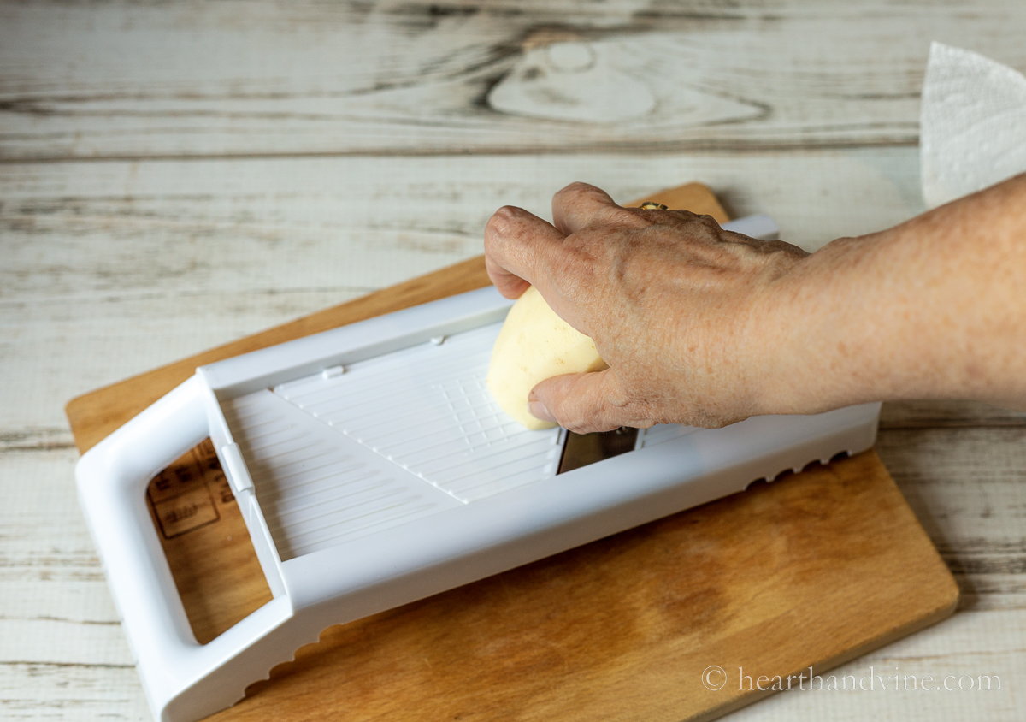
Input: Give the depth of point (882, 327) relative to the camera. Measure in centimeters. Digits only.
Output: 34.4
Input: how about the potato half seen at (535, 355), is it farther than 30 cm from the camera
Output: yes
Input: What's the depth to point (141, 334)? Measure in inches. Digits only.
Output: 24.0
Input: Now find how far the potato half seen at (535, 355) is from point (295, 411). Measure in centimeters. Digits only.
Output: 10.8
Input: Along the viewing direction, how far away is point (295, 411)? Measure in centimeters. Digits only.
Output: 50.2
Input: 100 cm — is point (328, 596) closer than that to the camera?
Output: yes
